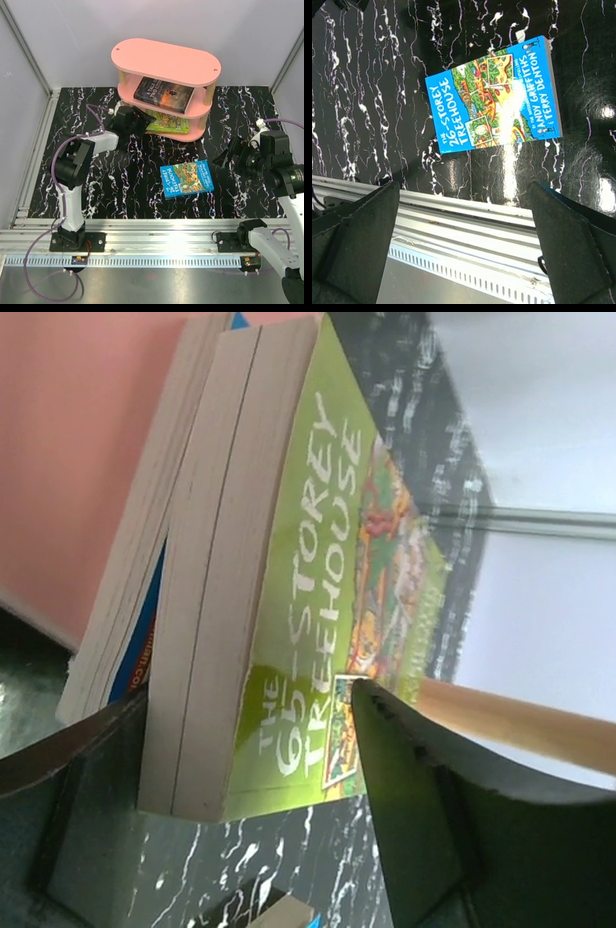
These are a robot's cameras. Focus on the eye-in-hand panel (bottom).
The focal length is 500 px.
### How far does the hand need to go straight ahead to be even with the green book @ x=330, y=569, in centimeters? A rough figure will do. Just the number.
3

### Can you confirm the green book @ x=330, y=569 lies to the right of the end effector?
Yes

